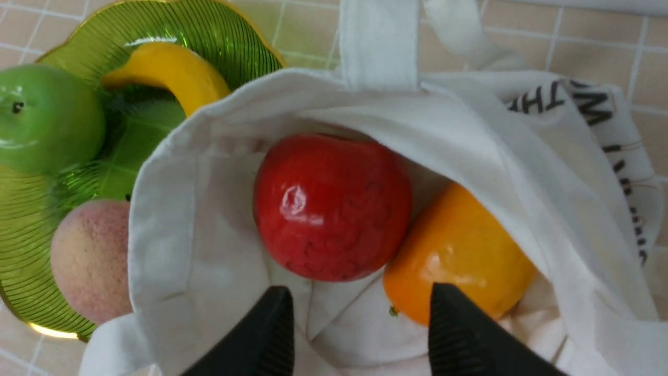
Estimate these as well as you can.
width (the apple at column 331, row 206): 7.2 centimetres
